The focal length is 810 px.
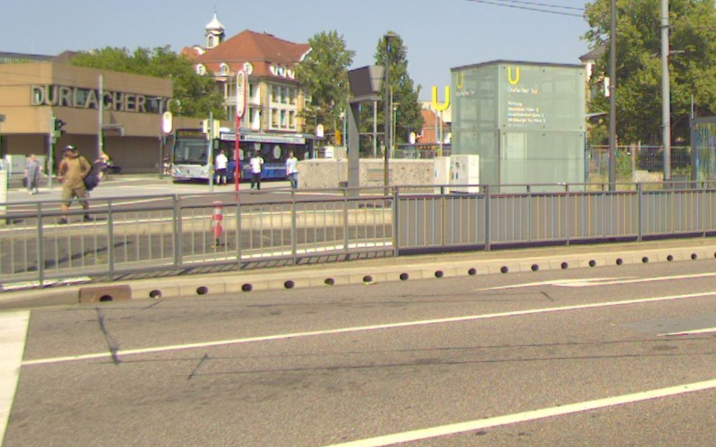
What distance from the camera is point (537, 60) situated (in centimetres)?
2430

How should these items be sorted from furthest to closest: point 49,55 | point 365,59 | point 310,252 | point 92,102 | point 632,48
point 632,48 > point 92,102 > point 49,55 > point 365,59 > point 310,252

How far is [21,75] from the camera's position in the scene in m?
59.6

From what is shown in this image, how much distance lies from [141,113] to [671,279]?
62410 mm

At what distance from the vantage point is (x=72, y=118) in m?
61.1

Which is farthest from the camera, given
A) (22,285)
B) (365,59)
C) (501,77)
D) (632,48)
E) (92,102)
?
(632,48)

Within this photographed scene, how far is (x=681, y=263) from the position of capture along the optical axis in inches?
429

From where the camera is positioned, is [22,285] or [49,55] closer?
[22,285]

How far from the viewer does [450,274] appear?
10582mm

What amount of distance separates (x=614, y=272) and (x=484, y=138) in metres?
14.8

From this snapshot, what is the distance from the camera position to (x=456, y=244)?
11715 millimetres

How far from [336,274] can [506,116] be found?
1474cm

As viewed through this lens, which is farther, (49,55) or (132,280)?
(49,55)

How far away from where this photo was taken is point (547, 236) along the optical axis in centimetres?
1257

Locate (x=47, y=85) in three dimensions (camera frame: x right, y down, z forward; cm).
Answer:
(-2067, -920, 5882)

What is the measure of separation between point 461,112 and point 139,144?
4899 cm

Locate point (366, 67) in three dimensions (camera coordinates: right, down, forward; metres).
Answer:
(0.22, -3.79, 20.43)

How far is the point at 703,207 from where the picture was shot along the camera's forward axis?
1323 cm

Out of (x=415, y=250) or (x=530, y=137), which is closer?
(x=415, y=250)

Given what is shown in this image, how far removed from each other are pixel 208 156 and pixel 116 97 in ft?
102

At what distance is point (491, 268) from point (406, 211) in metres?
1.42

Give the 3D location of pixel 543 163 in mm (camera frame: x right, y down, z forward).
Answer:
(5828, -1753, 24685)

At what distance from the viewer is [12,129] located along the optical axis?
64789 millimetres
